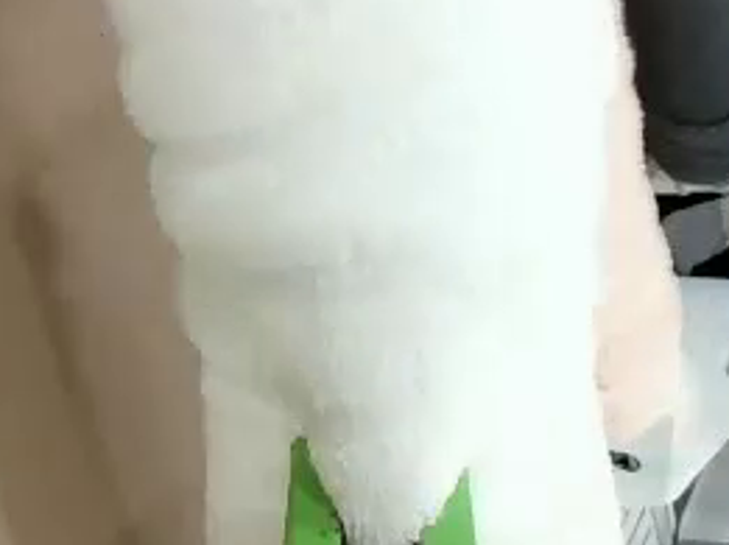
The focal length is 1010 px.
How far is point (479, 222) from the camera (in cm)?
12.2
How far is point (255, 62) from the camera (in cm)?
11.5
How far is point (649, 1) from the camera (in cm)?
40.9
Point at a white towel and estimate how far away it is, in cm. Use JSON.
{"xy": [358, 4], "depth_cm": 11.2}
